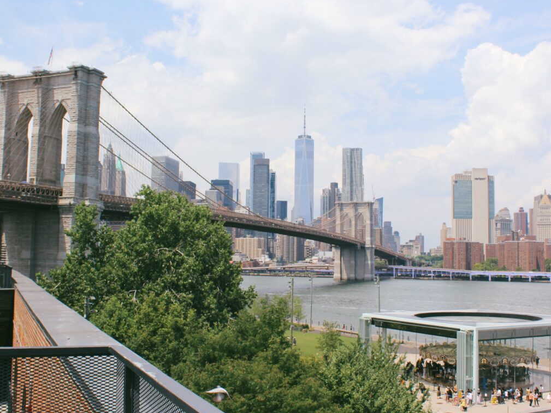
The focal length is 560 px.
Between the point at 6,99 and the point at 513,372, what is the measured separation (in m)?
41.7

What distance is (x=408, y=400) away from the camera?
1544 cm

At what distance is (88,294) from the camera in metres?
29.1

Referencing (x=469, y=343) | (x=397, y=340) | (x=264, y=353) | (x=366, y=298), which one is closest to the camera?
(x=264, y=353)

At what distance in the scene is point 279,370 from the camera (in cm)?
1522

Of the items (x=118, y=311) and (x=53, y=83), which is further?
(x=53, y=83)

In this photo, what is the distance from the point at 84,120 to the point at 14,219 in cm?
923

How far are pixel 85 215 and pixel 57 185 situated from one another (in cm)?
1386

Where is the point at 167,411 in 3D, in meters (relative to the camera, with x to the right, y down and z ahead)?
(-0.40, 0.77, 2.09)

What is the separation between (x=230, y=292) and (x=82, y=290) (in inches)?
315

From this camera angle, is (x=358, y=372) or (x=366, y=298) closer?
(x=358, y=372)

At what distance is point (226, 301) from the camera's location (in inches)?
1135

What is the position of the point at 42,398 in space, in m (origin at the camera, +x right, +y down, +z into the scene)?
(-1.27, 1.05, 3.03)

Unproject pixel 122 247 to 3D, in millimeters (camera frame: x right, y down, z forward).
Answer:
(-8241, 2235, 29972)

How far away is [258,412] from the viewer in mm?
13624

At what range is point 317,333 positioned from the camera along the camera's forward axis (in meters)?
45.9

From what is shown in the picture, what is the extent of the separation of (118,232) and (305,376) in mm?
20968

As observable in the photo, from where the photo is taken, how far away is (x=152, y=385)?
227cm

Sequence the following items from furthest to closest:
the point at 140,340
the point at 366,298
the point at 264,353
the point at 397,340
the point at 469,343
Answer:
the point at 366,298
the point at 397,340
the point at 469,343
the point at 140,340
the point at 264,353

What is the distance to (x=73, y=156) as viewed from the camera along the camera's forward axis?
3998 centimetres

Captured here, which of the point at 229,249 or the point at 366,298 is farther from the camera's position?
the point at 366,298

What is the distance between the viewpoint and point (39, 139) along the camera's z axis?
4302 centimetres

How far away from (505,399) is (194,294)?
50.6ft
